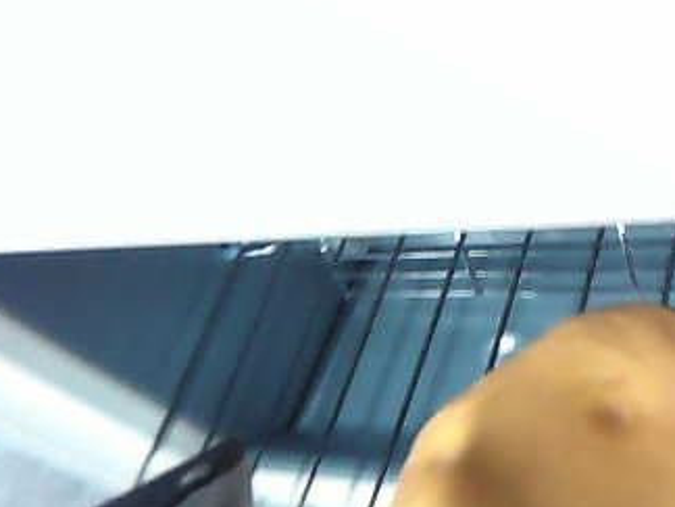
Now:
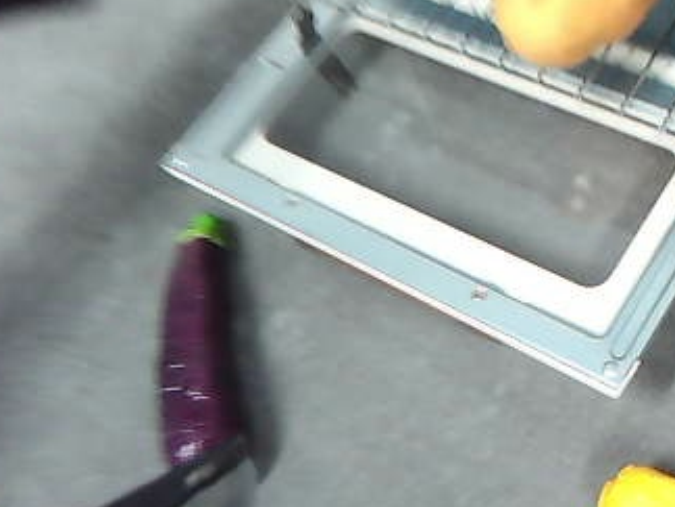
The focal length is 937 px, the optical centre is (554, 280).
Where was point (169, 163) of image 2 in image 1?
out of view
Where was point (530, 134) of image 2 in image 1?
out of view
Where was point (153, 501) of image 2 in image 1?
on the gripper
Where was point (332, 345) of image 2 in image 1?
out of view
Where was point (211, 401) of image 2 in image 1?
out of view
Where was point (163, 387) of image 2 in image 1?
out of view
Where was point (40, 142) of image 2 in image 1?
out of view
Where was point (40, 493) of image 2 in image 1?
out of view
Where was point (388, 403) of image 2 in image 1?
out of view
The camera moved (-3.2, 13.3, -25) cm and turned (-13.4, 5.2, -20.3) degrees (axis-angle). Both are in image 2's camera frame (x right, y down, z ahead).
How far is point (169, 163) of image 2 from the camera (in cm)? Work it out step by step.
Same point in image 1: out of view, so can't triangulate
Depth by eye ~ 47.9 cm
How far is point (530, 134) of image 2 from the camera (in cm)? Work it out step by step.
Same point in image 1: out of view, so can't triangulate
Depth by eye ~ 54.4 cm
